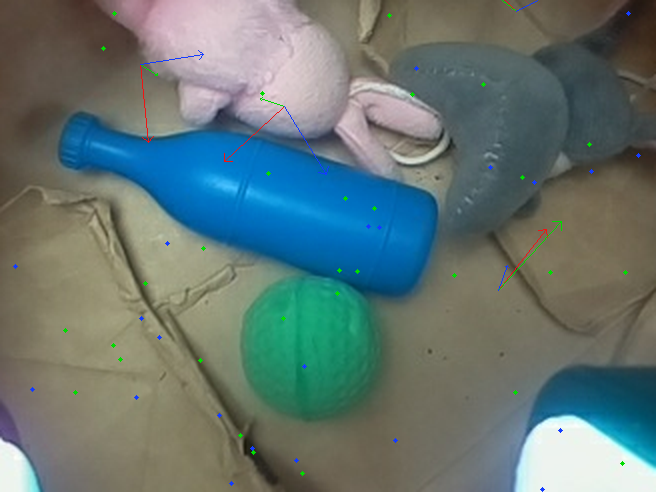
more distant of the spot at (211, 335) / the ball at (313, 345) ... the spot at (211, 335)
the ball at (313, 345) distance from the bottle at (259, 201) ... 4.2 centimetres
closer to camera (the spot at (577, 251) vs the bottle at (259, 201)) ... the bottle at (259, 201)
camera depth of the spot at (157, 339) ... 19.8 centimetres
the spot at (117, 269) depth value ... 19.9 centimetres
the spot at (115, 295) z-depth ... 19.9 centimetres
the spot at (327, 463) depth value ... 20.4 centimetres
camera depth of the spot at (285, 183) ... 18.2 centimetres
